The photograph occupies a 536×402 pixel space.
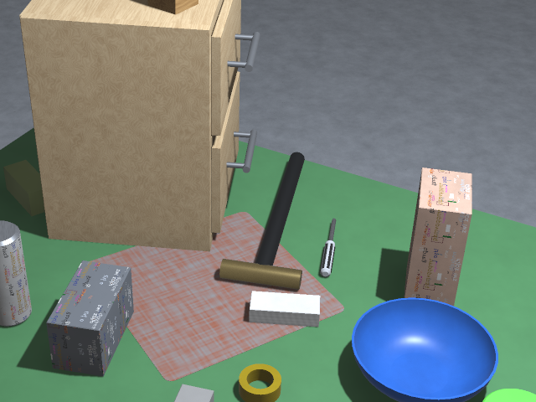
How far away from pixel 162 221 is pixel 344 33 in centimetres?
266.5

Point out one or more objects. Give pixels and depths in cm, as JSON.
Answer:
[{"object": "hammer", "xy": [271, 239], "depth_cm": 128.2}]

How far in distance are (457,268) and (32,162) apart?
2.373 ft

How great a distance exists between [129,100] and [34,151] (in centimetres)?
40.0

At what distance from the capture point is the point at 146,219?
1274 millimetres

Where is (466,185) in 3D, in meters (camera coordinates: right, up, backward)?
(0.254, 0.020, -1.156)

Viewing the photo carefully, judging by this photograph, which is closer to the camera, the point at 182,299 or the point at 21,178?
the point at 182,299

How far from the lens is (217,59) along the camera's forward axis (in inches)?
45.28

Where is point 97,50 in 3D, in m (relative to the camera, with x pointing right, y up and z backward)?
(-0.214, 0.188, -1.133)

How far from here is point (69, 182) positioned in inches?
49.22

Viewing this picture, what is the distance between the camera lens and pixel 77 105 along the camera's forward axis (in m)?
1.179

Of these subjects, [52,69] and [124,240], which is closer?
[52,69]

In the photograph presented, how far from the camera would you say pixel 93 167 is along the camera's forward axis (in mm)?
1233

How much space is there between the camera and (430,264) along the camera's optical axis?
1.157 m

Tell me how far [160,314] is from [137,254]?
13.4cm

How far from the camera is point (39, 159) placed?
1233 mm

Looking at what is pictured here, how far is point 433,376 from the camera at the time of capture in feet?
3.611

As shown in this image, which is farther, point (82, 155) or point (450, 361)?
point (82, 155)
